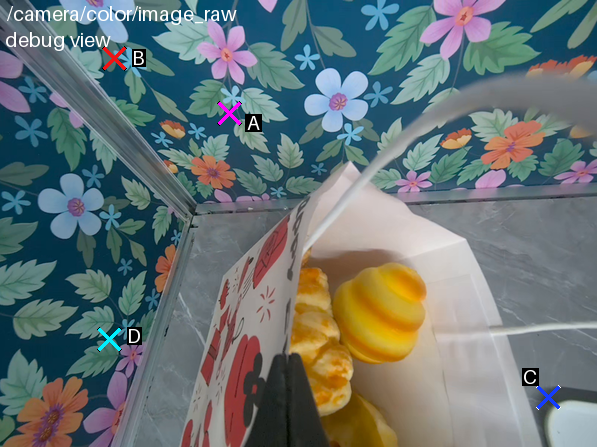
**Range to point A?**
In this image, the depth of point A is roughly 37.3 centimetres.

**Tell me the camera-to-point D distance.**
The camera sees point D at a depth of 39.8 centimetres.

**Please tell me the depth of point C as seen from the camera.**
Along the camera's viewing axis, point C is 29.5 centimetres out.

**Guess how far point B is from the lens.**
The camera is separated from point B by 31.9 centimetres.

